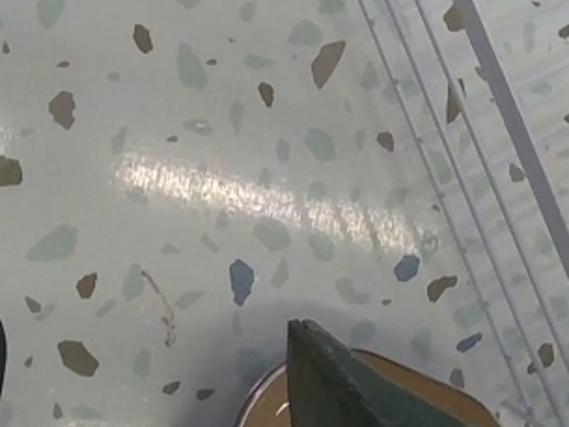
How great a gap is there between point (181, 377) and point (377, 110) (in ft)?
0.54

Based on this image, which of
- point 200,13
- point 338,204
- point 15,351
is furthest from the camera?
point 338,204

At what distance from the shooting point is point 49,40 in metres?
0.32

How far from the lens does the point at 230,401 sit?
0.35 m

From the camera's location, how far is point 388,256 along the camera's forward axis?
1.251ft

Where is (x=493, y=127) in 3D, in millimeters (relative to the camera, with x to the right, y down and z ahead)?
(110, -46, 404)

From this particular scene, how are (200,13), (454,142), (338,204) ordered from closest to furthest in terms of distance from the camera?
1. (200,13)
2. (338,204)
3. (454,142)

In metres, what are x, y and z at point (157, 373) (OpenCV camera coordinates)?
(-0.060, 0.075, 0.337)

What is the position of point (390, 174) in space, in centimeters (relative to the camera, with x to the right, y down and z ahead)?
(5.3, -2.0, 38.2)

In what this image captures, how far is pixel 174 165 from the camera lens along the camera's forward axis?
0.34 m

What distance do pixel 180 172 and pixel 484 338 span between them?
0.609 feet

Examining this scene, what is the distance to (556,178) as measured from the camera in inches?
16.47

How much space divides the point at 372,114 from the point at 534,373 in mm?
167

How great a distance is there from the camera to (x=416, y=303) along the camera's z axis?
0.39 meters

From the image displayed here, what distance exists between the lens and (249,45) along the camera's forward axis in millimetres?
354

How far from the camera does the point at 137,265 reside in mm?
334

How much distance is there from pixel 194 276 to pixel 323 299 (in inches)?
2.64

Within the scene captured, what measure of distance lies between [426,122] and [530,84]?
68 mm

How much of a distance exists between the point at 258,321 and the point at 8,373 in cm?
12.0

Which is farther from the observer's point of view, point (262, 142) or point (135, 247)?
point (262, 142)

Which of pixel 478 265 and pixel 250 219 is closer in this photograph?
pixel 250 219

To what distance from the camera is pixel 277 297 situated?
1.178 ft
